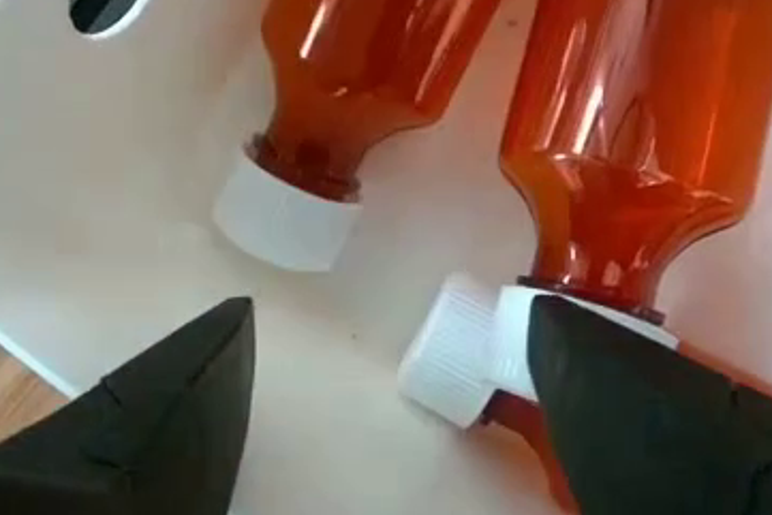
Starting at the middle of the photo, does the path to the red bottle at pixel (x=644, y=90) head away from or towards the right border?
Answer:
towards
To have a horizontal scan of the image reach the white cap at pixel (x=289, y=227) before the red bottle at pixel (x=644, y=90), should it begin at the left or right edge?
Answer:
left
